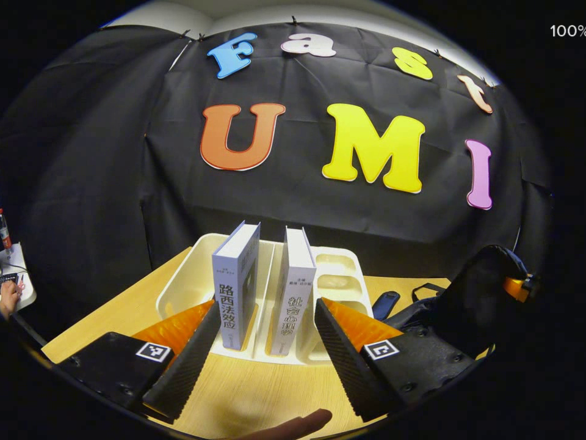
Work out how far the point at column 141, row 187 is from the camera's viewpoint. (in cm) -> 61.0
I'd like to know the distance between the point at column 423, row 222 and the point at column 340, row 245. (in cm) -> 33.5
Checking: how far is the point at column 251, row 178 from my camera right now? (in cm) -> 61.5
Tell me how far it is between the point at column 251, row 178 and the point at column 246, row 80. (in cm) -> 45.4
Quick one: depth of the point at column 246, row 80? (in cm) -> 53.6
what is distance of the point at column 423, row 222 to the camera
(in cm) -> 59.4
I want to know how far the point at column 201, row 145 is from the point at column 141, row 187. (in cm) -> 34.0
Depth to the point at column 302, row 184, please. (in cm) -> 61.5
